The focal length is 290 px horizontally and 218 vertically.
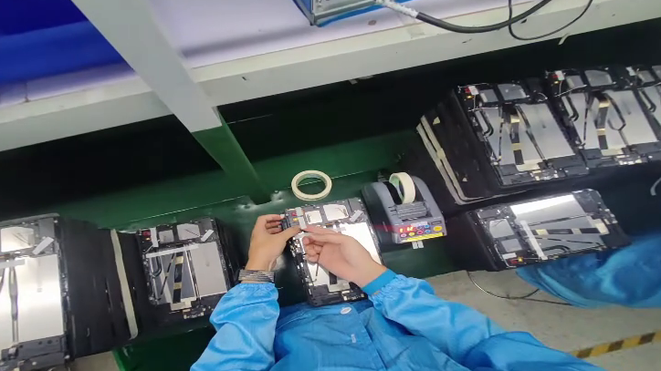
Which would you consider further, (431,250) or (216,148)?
(431,250)

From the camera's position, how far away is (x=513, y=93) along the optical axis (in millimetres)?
553

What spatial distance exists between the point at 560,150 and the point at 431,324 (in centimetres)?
42.2

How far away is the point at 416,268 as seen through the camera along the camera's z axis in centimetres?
68.5

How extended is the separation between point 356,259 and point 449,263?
355 millimetres

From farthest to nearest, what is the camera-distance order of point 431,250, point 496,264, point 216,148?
1. point 431,250
2. point 496,264
3. point 216,148

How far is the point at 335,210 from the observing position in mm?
549

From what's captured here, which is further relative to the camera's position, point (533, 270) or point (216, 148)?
point (533, 270)

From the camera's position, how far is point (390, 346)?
0.883ft

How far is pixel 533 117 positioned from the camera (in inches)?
21.31

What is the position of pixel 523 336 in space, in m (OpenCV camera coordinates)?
(0.245, 0.254, 0.346)

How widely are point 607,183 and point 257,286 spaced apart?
0.926 meters

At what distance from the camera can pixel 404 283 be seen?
0.399m

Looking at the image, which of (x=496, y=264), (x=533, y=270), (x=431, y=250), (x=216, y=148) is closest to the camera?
(x=216, y=148)

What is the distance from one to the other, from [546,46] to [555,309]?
1.453 m

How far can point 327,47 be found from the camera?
0.367m

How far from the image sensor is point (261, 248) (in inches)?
17.92

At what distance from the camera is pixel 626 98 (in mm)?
577

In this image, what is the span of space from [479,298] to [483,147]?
124.6 cm

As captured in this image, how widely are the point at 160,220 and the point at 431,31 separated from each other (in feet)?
2.391

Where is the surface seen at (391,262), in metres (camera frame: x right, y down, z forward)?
(0.153, 0.260, 0.710)

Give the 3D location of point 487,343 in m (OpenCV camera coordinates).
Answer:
(0.193, 0.255, 0.328)
